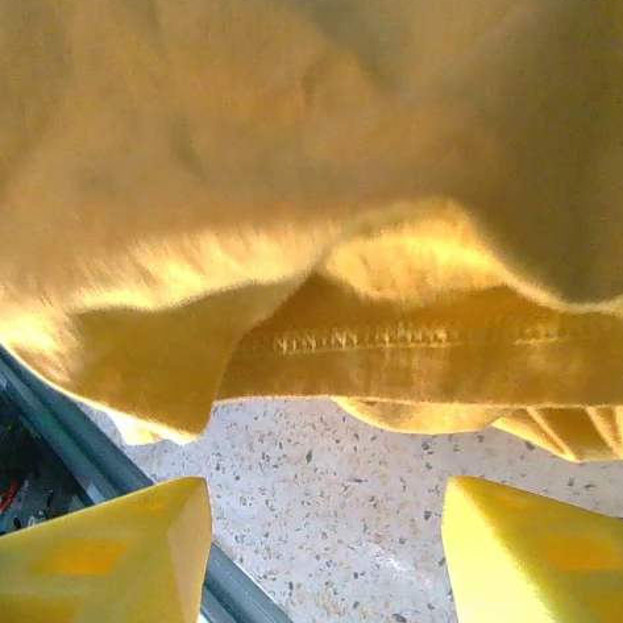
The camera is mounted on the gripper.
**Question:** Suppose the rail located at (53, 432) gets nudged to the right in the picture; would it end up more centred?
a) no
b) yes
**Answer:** b) yes

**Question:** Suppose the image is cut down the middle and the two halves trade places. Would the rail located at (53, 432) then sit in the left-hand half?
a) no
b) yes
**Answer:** a) no

